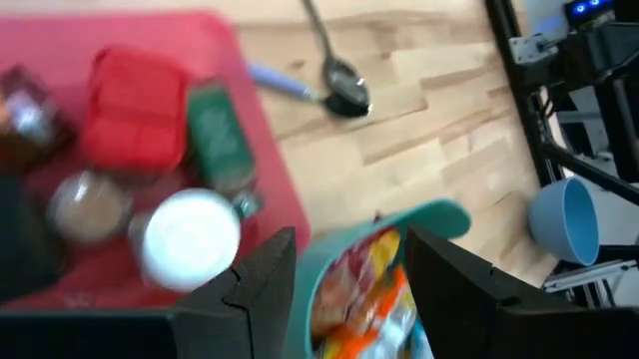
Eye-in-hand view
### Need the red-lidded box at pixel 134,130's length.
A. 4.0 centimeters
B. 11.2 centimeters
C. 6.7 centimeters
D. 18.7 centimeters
C. 6.7 centimeters

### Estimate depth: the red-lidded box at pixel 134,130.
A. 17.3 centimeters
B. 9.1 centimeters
A. 17.3 centimeters

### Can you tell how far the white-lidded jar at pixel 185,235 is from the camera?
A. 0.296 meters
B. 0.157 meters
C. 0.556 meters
B. 0.157 meters

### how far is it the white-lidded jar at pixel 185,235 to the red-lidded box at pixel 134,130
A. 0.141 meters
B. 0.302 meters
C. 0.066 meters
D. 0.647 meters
C. 0.066 meters

